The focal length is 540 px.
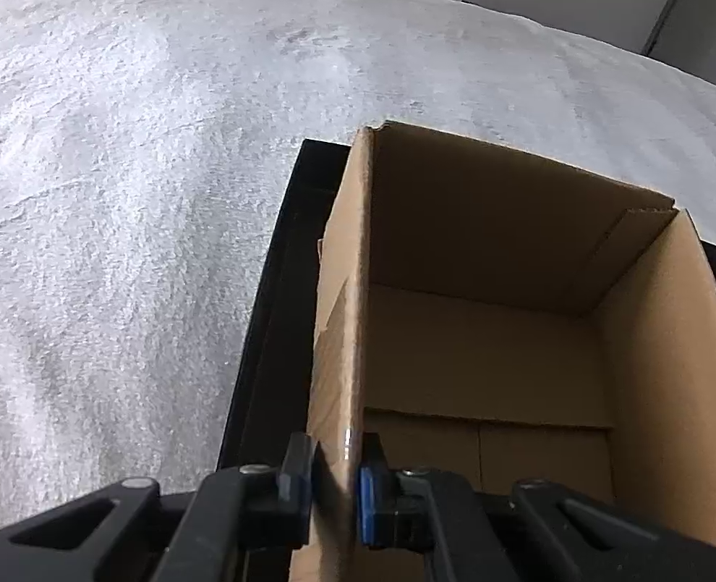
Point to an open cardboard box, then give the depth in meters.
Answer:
(683, 384), 0.177 meters

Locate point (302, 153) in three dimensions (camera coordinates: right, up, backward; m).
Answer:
(-0.028, 0.069, -0.265)

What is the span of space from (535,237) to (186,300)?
0.512 feet

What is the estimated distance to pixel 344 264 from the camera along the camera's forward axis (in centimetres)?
16.2

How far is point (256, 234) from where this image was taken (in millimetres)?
276

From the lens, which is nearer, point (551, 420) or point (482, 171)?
point (482, 171)

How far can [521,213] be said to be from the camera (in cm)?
20.2

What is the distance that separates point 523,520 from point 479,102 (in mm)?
383

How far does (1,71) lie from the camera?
1.138 ft

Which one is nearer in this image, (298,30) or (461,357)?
(461,357)

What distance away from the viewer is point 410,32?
467 millimetres

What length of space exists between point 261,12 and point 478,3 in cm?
111.4

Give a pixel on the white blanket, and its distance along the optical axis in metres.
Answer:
[53, 196], 0.272 metres

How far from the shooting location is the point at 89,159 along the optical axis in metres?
0.296

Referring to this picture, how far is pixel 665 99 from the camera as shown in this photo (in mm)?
499

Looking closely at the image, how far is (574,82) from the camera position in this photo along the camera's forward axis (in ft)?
1.547

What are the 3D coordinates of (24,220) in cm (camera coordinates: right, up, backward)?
(-18.6, 4.2, -25.8)

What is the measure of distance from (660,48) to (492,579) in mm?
1781

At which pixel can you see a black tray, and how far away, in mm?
(264, 334), 217 mm

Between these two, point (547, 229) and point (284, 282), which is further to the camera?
point (284, 282)
